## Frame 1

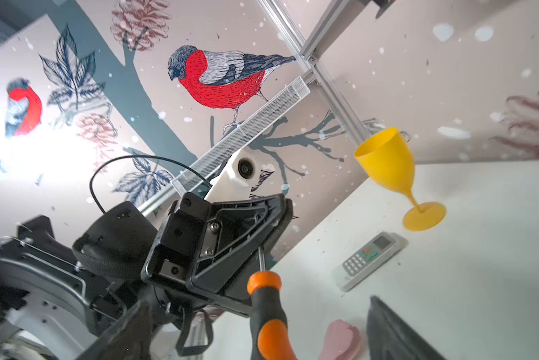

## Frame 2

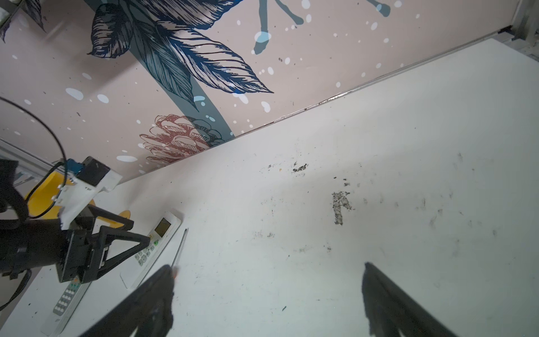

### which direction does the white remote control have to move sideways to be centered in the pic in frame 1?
Left.

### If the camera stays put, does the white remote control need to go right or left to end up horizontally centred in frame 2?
Right.

